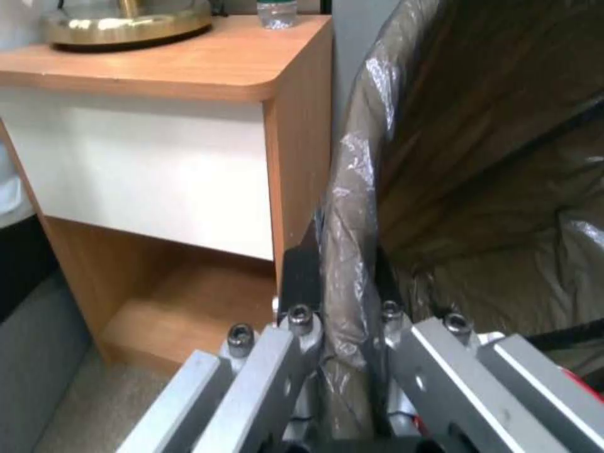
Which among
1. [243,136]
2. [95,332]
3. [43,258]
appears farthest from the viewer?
[95,332]

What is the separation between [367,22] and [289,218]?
12.33 inches

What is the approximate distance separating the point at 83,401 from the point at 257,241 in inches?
17.77

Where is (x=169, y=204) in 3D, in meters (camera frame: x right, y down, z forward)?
(-0.157, -0.025, 0.367)

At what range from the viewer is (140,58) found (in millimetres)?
339

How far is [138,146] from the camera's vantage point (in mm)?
342

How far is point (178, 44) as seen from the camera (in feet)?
1.27

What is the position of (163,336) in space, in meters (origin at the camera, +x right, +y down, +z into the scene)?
(-0.252, 0.145, 0.566)

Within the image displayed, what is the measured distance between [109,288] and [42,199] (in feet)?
0.60

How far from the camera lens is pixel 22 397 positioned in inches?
18.77

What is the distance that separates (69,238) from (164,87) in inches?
13.32

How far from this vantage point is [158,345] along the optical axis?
1.820 ft

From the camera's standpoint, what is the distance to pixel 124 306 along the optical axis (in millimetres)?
609

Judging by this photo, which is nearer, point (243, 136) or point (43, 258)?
point (243, 136)

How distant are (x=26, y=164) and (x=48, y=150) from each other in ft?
0.18

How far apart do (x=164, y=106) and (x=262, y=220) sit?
132mm

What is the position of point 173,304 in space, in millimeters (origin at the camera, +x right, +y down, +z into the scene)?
(-254, 109, 612)

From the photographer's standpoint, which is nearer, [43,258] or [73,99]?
[73,99]

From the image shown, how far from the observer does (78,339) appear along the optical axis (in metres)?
0.58

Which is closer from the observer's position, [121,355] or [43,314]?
[43,314]

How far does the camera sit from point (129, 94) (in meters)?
0.29

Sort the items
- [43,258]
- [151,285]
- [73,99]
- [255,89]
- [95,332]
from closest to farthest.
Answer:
[255,89]
[73,99]
[43,258]
[95,332]
[151,285]

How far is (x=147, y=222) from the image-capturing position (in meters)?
0.39
